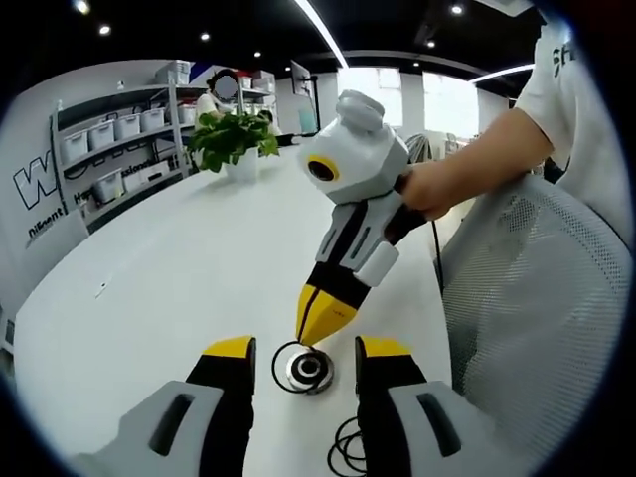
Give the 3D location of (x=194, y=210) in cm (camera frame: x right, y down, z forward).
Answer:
(-37.5, -10.0, 57.2)

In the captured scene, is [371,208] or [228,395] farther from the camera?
[371,208]

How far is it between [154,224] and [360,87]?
5.624 meters

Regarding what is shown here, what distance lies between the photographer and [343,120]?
0.136m

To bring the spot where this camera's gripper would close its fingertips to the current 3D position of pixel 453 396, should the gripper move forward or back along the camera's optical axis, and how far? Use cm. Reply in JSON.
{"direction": "back", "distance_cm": 6.9}

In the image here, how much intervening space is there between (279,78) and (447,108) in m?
4.402

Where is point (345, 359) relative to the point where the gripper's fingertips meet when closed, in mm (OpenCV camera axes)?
(26, 55, 65)

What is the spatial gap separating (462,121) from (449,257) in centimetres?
604.3

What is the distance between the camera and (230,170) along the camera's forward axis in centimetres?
75.0

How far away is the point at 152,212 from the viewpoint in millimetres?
632

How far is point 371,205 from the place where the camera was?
0.161 m

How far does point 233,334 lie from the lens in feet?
0.692

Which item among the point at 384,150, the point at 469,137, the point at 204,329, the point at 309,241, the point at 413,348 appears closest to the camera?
the point at 384,150

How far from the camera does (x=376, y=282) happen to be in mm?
143

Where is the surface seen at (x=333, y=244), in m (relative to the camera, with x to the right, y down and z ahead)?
(0.016, 0.002, 0.183)

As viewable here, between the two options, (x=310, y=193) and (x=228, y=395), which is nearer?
(x=228, y=395)

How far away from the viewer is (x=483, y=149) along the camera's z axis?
0.497 feet

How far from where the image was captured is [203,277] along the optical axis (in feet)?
0.975

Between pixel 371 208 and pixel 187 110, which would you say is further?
pixel 187 110

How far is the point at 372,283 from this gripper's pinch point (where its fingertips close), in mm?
54

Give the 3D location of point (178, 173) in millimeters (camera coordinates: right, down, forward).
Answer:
(-1725, -871, 2146)

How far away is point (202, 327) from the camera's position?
0.710 feet

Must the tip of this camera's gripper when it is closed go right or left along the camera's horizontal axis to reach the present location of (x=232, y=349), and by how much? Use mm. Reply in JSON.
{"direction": "left", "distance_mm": 44}

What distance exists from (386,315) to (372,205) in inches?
5.28

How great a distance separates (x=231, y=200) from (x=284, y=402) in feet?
1.899

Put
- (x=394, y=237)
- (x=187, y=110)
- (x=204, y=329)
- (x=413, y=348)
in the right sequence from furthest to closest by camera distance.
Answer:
1. (x=187, y=110)
2. (x=204, y=329)
3. (x=413, y=348)
4. (x=394, y=237)

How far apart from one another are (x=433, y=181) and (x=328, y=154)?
9.8 cm
